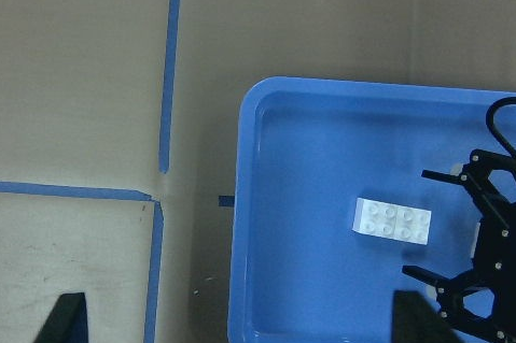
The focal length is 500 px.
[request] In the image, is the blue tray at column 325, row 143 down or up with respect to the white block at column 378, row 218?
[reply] up
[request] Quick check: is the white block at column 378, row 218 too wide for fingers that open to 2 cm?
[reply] Yep.
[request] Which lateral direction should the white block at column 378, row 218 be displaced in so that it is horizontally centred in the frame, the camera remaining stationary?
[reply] left
